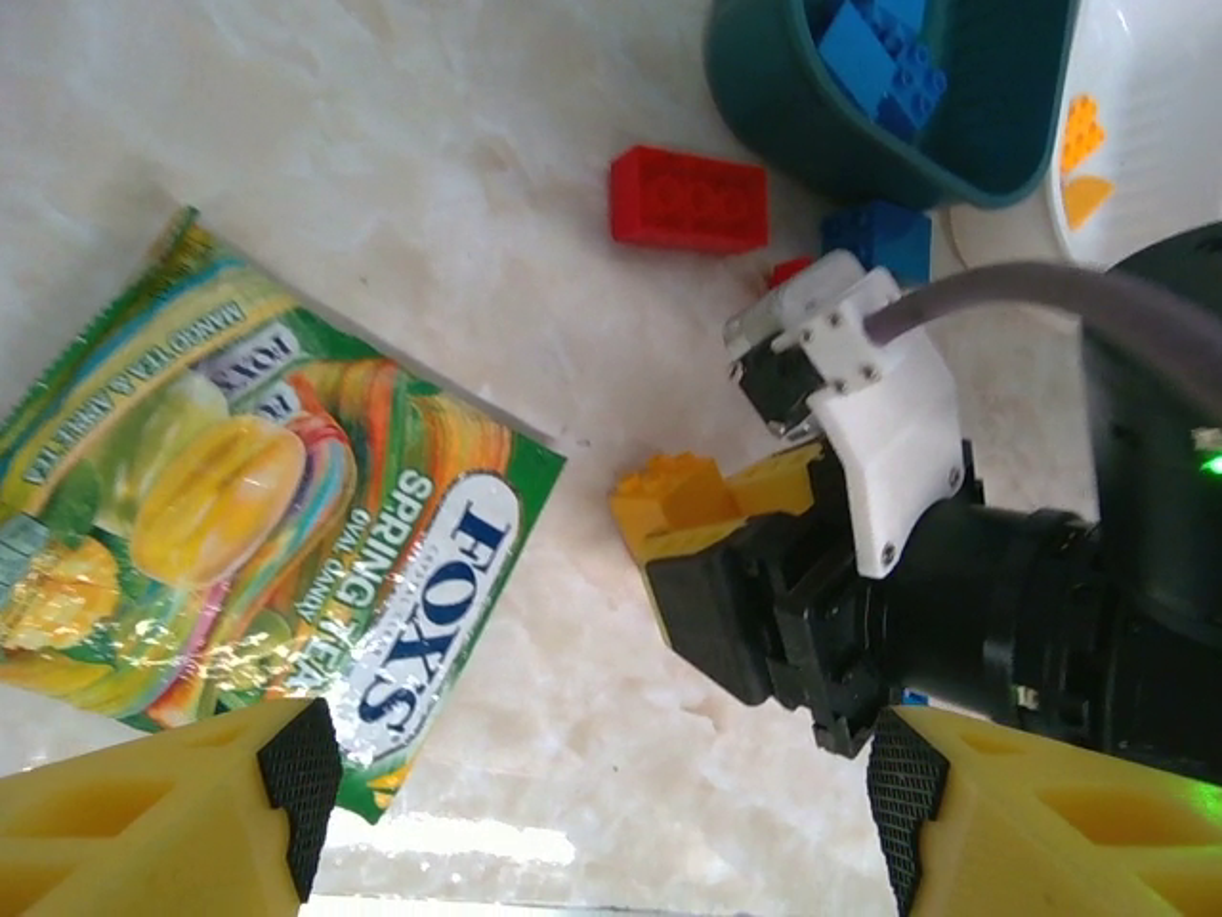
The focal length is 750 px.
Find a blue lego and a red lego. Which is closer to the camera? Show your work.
Blue lego: at (873, 241), depth ≈ 32.8 cm
Red lego: at (686, 195), depth ≈ 28.9 cm
Comparison: 28.9 < 32.8
Closer: red lego
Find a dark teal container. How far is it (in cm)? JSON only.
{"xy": [762, 104], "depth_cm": 29.8}
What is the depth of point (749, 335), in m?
0.193
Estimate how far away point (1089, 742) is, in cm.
17.1
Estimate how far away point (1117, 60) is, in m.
0.470
